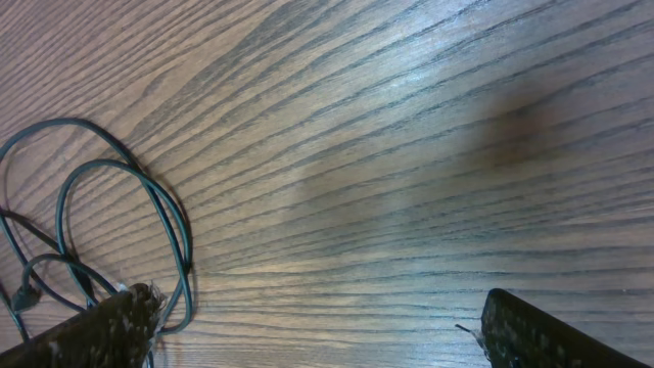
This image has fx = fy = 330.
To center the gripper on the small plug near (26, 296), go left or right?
left
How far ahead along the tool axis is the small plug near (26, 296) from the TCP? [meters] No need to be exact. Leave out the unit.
0.16
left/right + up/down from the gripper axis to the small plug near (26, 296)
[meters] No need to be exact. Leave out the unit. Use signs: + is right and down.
(-0.28, 0.15)
